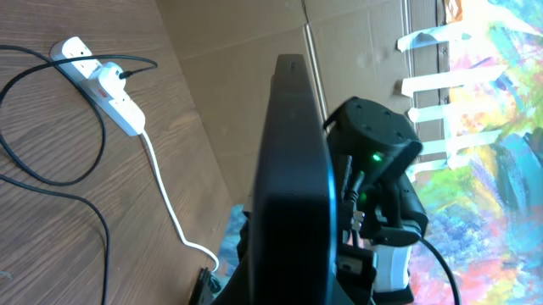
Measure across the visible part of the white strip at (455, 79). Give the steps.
Physical size ≈ 32.8 cm
Edges: (401, 88), (502, 72)
Size in pixels = √((502 − 401)² + (88 − 72)²) = 102 px
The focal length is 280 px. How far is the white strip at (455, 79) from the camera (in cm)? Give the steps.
Distance from the camera = focal length × physical size / size in pixels = 280 × 32.8 / 102 = 90.0 cm
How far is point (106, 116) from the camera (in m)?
0.53
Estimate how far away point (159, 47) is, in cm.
81.8
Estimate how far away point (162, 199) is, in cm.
64.8
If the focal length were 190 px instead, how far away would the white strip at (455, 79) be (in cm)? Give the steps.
Distance from the camera = focal length × physical size / size in pixels = 190 × 32.8 / 102 = 61.1 cm
